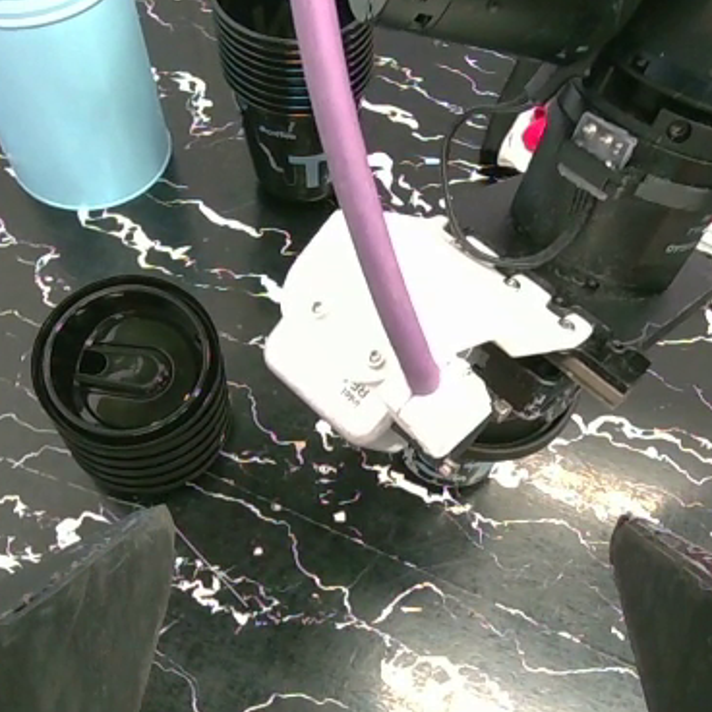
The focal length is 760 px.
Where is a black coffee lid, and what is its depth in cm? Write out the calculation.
Pixel: (126, 364)
Edges: (85, 289), (191, 478)
Size in the image = sqrt((191 - 85)^2 + (478 - 289)^2) = 217 px
Real size: about 10.9 cm
Distance from the camera = focal length * real size / size in the image = 760 * 10.9 / 217 = 38.2 cm
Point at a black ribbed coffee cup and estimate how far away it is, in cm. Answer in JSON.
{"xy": [260, 55], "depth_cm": 38.9}
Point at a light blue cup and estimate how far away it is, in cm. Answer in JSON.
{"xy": [49, 49], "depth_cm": 38.9}
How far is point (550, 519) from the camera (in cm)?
43.8
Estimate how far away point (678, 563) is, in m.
0.118
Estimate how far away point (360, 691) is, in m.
0.390
